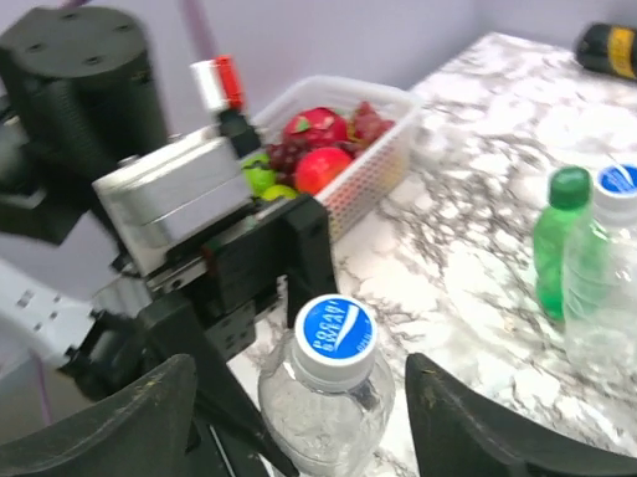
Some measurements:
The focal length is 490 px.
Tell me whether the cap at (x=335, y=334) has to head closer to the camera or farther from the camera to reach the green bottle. farther
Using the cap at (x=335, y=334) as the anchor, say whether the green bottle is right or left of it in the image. right
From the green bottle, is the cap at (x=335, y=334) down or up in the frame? down
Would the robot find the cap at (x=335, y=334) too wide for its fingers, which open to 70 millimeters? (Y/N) N
